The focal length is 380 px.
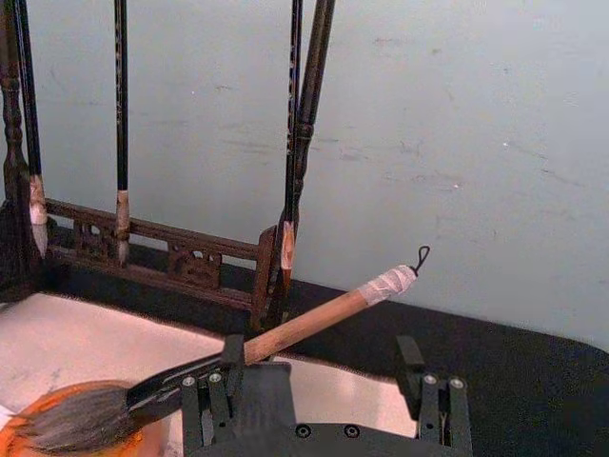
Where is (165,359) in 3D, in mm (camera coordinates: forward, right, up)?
(322, -118, -113)

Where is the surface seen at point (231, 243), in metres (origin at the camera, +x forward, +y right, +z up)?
(0.305, -0.057, -0.012)

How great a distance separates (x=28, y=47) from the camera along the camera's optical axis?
283 millimetres

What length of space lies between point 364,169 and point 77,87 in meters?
0.369

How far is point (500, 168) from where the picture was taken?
0.396m

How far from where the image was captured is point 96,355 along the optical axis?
317mm

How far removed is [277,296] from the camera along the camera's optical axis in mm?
297

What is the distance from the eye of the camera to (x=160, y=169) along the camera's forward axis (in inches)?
18.82

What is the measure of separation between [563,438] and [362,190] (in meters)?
0.290

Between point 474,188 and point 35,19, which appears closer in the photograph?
point 474,188

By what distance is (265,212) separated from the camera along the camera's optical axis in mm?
467

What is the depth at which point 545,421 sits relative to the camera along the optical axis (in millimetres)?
315

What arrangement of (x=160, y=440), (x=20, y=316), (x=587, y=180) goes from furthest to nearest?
(x=587, y=180), (x=20, y=316), (x=160, y=440)

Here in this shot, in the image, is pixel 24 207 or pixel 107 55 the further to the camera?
pixel 107 55

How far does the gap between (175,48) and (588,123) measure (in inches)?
17.40

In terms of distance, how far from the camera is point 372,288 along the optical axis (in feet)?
0.733

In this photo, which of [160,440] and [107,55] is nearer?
[160,440]

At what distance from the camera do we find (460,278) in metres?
0.446

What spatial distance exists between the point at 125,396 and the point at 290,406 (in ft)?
0.326

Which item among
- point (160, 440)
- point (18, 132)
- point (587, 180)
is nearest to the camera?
point (160, 440)

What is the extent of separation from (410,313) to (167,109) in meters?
0.378

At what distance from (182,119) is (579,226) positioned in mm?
464

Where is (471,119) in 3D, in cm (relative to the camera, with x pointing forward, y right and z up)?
(38.6, 17.5, 11.3)
